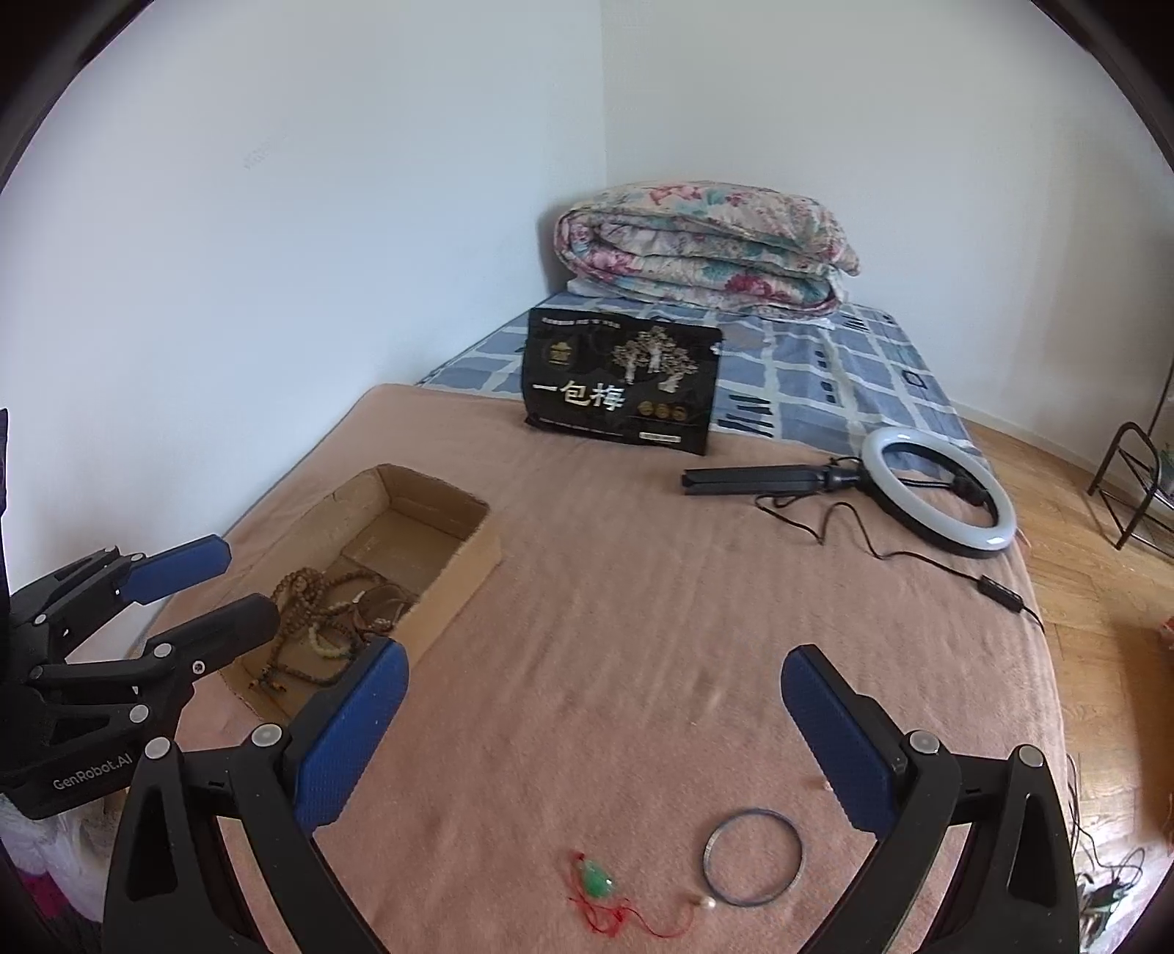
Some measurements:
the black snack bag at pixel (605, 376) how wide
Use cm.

About 14.8 cm.

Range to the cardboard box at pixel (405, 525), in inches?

Depth: 17.4 in.

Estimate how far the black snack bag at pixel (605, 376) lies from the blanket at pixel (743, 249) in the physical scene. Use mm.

Roughly 674 mm in a straight line.

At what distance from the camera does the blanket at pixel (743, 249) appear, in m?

Maybe 0.886 m.

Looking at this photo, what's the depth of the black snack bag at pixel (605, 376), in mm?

The black snack bag at pixel (605, 376) sits about 517 mm away.

